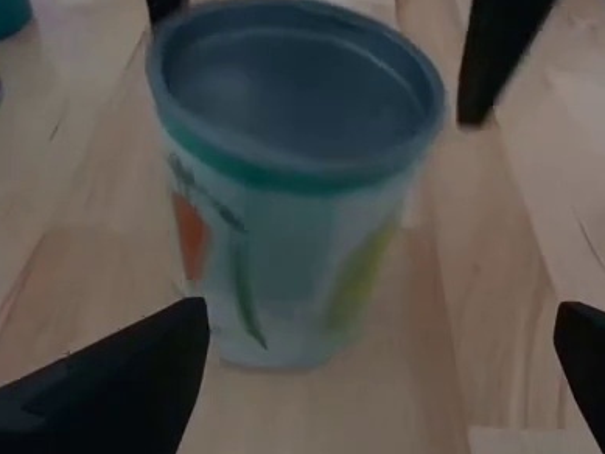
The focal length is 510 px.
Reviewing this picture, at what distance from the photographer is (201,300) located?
4.17 inches

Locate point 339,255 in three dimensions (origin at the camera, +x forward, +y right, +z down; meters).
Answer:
(0.112, 0.009, 0.006)

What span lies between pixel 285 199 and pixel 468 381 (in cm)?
9.5

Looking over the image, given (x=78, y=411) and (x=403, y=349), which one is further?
(x=403, y=349)

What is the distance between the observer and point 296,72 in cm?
12.0

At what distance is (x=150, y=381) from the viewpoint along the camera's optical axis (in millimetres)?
81

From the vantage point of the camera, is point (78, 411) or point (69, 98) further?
point (69, 98)

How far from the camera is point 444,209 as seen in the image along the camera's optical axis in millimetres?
202

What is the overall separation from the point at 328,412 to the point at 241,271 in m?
0.053

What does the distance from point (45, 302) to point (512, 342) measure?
147mm

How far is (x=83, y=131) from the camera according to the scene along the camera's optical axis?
20.5 centimetres

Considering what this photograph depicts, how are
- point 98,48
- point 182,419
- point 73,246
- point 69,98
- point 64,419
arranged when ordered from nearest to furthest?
point 64,419
point 182,419
point 73,246
point 69,98
point 98,48

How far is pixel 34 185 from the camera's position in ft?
0.599

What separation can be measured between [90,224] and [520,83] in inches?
9.45

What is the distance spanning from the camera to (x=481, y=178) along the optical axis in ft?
0.724

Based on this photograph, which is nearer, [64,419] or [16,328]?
[64,419]

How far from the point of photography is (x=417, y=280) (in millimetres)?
176

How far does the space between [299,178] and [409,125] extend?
0.109 feet

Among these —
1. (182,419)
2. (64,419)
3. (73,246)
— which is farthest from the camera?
(73,246)

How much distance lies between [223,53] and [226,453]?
0.098 meters

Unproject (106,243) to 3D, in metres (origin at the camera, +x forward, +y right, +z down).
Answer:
(0.169, -0.063, 0.005)

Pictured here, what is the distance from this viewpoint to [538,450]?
14.1 cm

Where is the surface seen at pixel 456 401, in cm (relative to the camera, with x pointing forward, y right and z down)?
(14.7, 4.7, 5.3)
